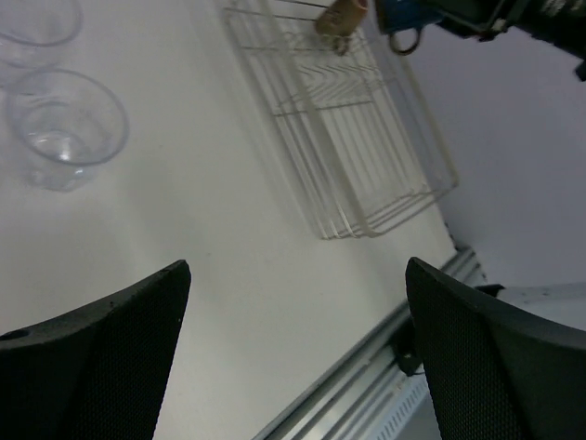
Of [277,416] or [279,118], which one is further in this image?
[279,118]

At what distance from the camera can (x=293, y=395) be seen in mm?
445

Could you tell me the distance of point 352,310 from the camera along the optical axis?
549mm

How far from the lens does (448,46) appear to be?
2.478ft

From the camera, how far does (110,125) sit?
0.395 metres

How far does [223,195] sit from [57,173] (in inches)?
7.02

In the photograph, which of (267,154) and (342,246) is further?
(342,246)

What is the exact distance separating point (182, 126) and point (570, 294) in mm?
549

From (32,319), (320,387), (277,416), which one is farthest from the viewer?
(320,387)

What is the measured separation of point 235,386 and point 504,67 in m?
0.742

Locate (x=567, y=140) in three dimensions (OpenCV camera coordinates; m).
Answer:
(0.514, -0.148, 0.666)

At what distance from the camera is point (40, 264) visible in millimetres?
321

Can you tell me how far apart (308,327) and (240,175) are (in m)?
0.223

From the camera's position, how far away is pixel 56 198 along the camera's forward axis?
343 mm

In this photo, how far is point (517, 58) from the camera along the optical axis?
68.2 cm

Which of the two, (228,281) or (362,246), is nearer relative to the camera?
(228,281)

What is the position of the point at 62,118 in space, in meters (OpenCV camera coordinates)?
(-0.232, -0.102, 0.366)

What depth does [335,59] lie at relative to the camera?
27.84 inches

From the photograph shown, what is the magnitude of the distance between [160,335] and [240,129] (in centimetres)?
42.2

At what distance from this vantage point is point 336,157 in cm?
59.1

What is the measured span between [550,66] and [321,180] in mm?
482

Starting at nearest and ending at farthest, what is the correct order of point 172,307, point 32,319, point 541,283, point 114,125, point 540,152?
1. point 172,307
2. point 32,319
3. point 114,125
4. point 540,152
5. point 541,283

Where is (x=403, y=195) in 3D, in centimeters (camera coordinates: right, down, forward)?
(21.4, -4.7, 70.3)
